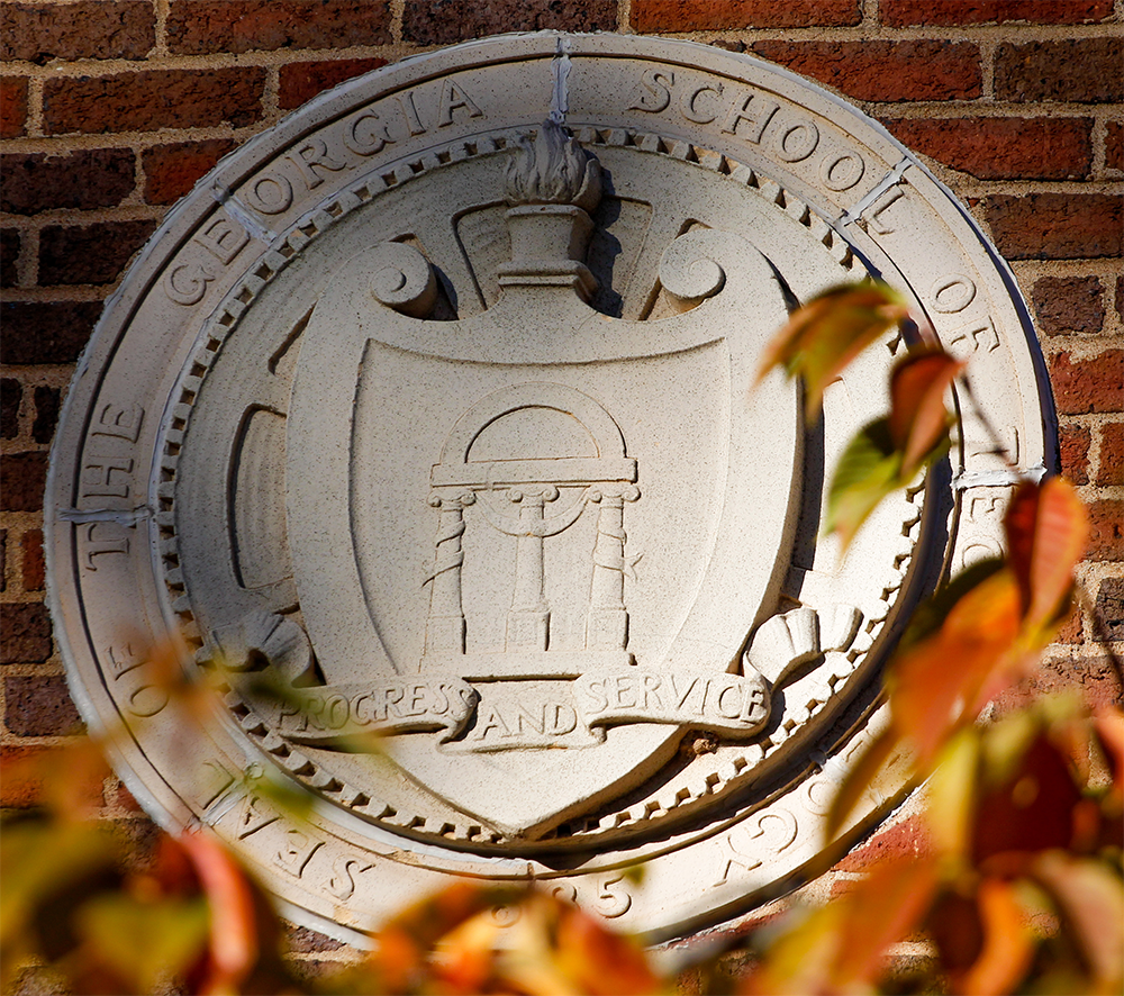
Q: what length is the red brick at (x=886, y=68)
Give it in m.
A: approximately 0.2 m
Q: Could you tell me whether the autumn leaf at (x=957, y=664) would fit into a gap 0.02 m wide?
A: no
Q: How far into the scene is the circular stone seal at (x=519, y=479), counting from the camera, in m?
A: approximately 1.9 m
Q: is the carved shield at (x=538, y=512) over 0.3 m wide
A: yes
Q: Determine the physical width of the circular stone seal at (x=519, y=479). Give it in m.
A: approximately 0.8 m
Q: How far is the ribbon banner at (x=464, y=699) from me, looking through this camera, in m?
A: approximately 1.8 m
